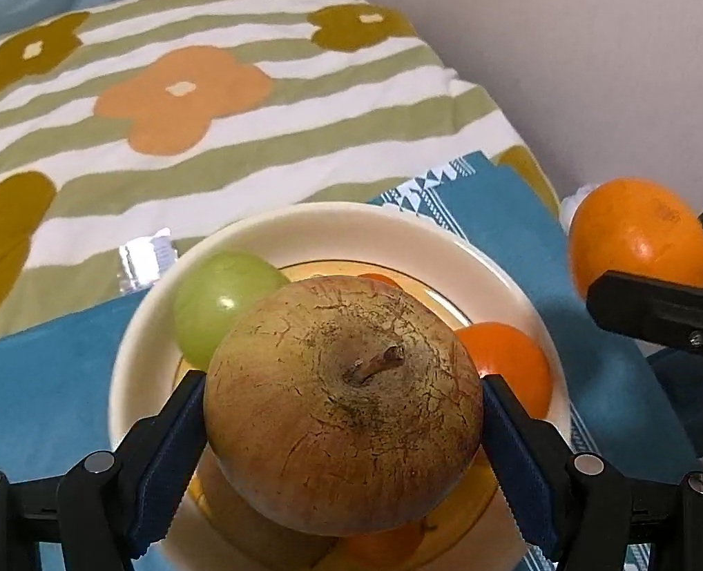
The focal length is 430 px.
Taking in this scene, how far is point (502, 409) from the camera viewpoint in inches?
3.69

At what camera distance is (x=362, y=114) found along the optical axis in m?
0.588

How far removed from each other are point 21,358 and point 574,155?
86.4 centimetres

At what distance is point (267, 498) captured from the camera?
81mm

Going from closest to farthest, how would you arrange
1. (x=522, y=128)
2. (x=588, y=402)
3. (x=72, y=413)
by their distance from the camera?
(x=72, y=413)
(x=588, y=402)
(x=522, y=128)

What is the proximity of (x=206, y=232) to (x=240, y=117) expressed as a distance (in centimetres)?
21.3

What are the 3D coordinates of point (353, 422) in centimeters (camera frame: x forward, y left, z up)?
(8.0, 0.0, -2.7)

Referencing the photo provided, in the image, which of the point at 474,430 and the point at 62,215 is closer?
the point at 474,430

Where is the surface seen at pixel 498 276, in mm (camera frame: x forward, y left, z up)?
(205, -74, 4)

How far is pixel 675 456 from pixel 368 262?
0.225 meters

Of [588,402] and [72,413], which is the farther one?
[588,402]

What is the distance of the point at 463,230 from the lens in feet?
0.841

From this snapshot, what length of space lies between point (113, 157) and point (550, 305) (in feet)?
1.820

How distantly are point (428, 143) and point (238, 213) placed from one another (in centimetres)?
27.8

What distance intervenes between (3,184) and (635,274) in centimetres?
69.2

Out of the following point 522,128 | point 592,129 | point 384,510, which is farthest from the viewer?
point 522,128

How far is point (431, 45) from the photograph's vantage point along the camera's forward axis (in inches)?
36.66

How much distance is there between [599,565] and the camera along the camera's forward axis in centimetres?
4.6

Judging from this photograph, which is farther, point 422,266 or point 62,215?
point 62,215

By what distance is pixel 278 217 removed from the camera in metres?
0.209

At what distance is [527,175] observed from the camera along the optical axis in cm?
53.8

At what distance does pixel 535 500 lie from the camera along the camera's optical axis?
0.070 metres

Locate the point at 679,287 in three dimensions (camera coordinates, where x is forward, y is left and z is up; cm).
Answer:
(9.0, -8.9, -0.2)
